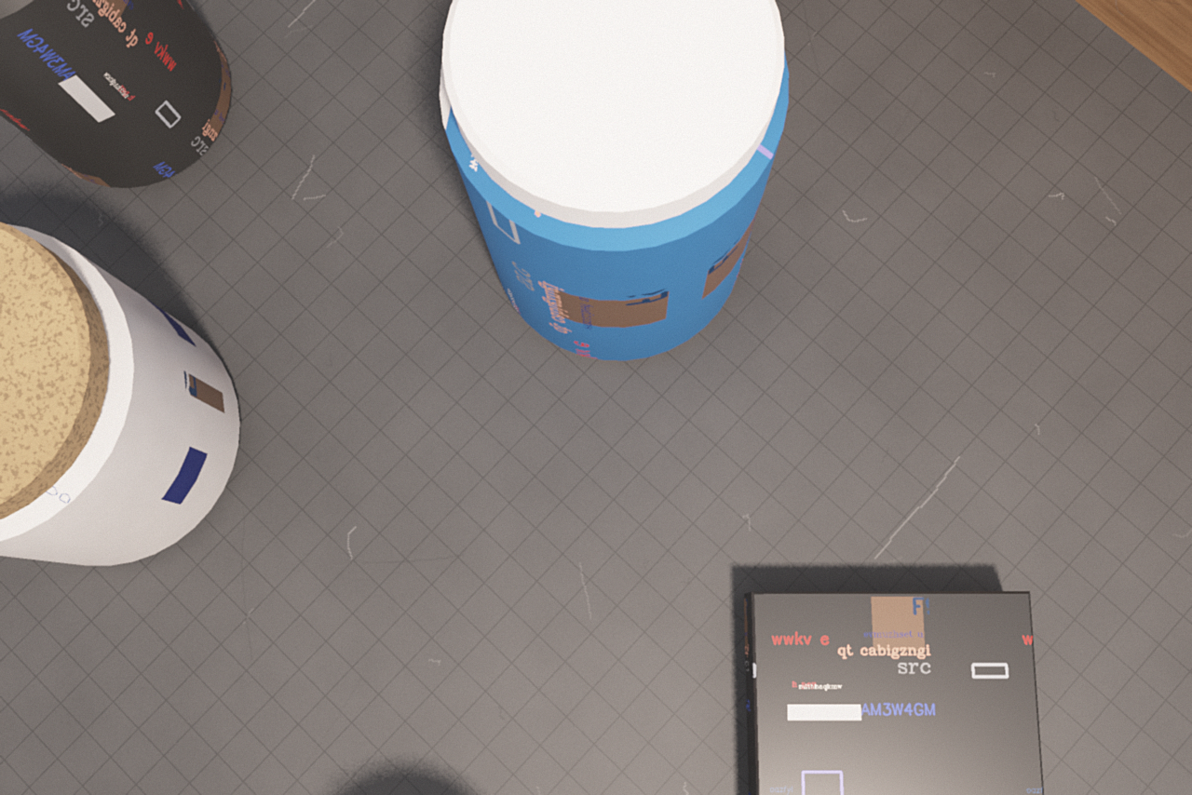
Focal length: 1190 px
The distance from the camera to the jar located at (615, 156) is 0.270 m.
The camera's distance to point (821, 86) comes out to 0.427 m.
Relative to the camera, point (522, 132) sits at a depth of 0.271 m.
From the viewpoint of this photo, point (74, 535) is 0.333 m away.
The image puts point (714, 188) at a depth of 0.277 m.
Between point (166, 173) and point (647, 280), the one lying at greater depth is point (166, 173).
